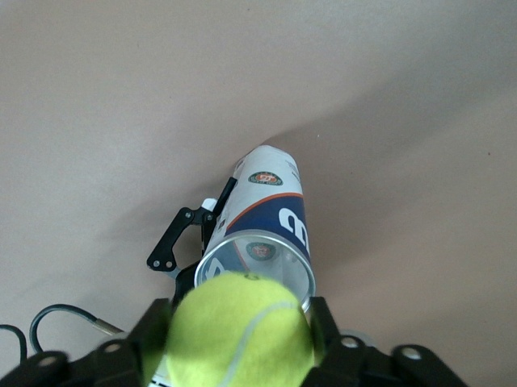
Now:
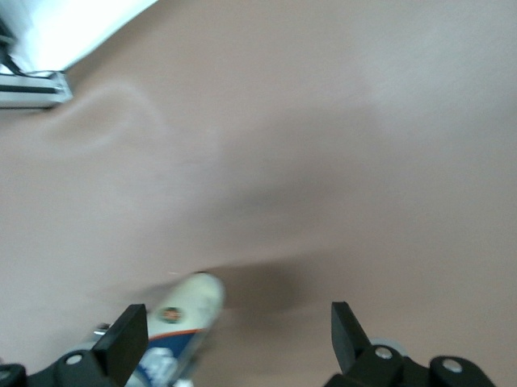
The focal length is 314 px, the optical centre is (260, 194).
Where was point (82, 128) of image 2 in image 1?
out of view
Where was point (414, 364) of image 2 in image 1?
on the gripper
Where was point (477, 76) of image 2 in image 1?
out of view
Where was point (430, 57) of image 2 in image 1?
out of view
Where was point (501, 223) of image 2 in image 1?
out of view
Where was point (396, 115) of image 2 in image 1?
out of view
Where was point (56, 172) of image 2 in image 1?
out of view
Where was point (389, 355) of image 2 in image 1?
on the gripper
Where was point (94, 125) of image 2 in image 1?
out of view
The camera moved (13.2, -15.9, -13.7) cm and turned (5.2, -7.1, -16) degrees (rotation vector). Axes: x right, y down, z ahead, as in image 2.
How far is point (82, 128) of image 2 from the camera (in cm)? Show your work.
Match in image 1: out of view, so can't triangulate
Estimated depth: about 50.0 cm
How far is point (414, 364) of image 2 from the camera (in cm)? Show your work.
Match in image 1: it moves with the camera, so can't triangulate
Estimated depth: about 10.6 cm
